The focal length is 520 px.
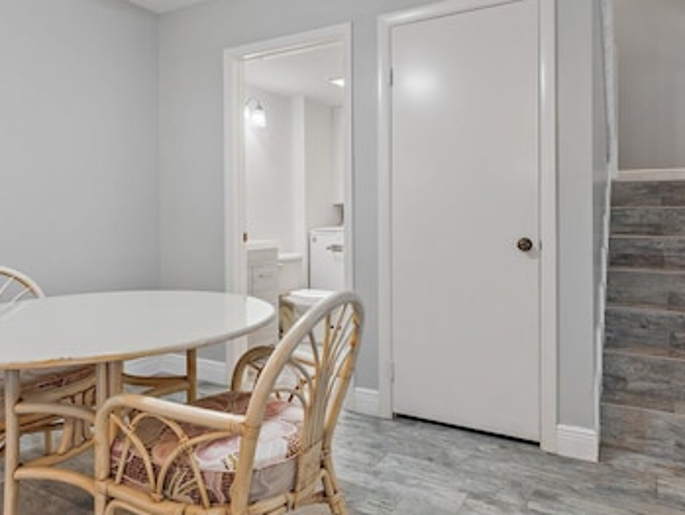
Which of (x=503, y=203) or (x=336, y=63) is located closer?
(x=503, y=203)

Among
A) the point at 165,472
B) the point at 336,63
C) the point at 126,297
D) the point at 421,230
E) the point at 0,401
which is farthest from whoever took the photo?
the point at 336,63

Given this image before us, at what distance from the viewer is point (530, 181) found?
90.6 inches

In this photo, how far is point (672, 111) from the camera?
4193 millimetres

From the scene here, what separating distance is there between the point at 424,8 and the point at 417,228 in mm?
1068

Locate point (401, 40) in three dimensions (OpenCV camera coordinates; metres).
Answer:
(0.29, -1.09, 2.53)

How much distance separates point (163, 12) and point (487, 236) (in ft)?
8.37

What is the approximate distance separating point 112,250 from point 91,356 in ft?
6.81

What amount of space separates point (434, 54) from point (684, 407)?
1.95 m

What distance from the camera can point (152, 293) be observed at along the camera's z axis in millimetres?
2222

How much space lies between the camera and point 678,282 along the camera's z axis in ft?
9.24

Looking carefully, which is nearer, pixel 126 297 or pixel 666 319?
pixel 126 297

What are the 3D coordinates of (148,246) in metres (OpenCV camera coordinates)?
(-1.26, -0.08, 3.43)

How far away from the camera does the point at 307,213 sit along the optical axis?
5.49 m

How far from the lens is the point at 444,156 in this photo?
8.16ft

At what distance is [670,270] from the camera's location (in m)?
2.95

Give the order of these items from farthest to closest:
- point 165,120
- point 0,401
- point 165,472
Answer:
point 165,120 > point 0,401 > point 165,472

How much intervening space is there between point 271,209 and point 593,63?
3.52 metres

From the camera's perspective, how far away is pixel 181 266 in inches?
135

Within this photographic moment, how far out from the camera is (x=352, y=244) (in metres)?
2.75

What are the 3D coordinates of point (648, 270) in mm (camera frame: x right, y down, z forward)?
(1709, 60, 2921)

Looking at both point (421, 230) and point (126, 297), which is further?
point (421, 230)

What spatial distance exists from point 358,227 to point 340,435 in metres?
1.01
